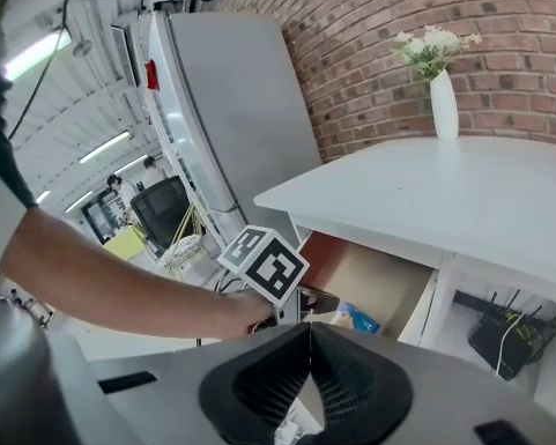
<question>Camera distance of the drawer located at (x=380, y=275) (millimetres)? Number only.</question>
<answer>323</answer>
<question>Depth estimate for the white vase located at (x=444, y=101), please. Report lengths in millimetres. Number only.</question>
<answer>300</answer>
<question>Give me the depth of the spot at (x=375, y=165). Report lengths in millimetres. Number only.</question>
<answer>293</answer>
